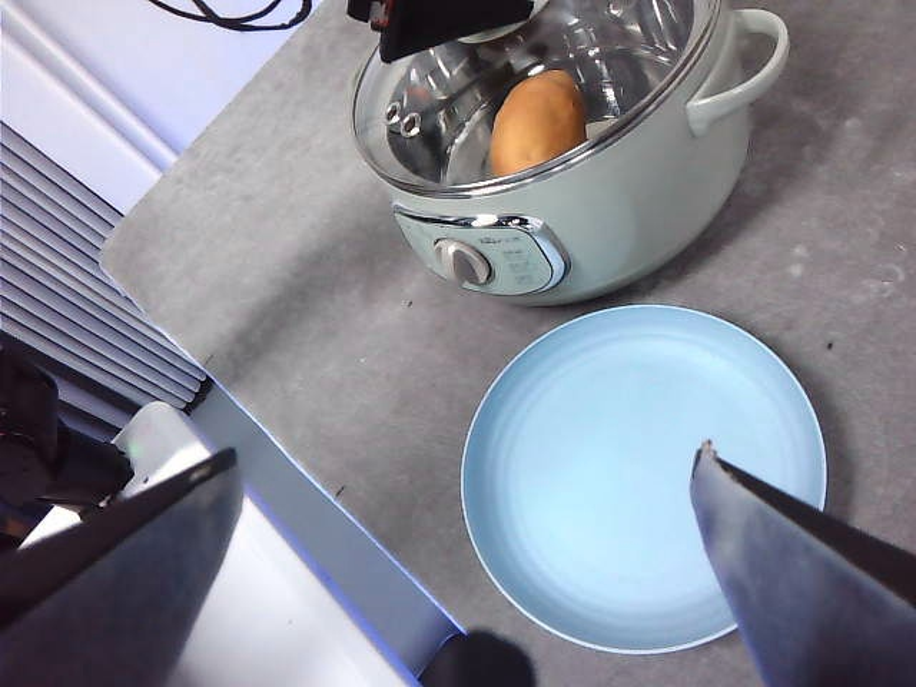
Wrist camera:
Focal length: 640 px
Measured against the claw, the plate near (587, 432) lies right.
Measured against the claw, the potato near (538, 125) lies right.
Measured against the claw, the lid near (427, 106) lies left.
Taken left-right from the claw, the knob near (463, 264) is located 0.3 cm left.
Along the tool axis, the potato near (538, 125) sits beyond the tool tip by 31.8 cm.
The gripper's vertical error to the lid near (427, 106), expressed in its own frame, is 6.2 cm up.
